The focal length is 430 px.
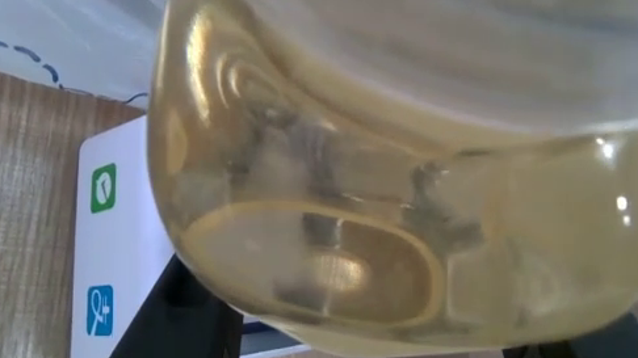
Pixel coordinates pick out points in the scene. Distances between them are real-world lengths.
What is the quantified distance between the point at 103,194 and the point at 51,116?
4.5 centimetres

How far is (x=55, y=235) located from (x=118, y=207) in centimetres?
3.7

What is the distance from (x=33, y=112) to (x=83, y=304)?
3.13 inches

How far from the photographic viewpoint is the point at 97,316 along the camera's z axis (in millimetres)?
150

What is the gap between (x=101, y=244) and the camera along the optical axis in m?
0.15

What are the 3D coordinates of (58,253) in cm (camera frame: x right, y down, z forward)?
(-10.3, 3.0, 16.7)

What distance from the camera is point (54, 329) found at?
16.0 cm

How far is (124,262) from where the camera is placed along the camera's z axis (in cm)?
14.6

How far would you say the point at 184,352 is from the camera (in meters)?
0.07

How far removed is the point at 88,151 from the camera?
173 mm

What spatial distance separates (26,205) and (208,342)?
0.425 ft

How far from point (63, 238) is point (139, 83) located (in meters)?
0.07

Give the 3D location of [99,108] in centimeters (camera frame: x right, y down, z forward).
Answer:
(-9.8, -3.2, 19.2)

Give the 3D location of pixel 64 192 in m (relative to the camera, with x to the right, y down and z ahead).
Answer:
(-0.104, 0.005, 0.174)

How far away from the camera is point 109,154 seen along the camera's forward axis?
0.537 ft

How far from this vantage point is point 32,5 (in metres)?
0.13

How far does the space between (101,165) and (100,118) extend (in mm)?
36

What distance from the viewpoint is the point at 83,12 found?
13.8cm
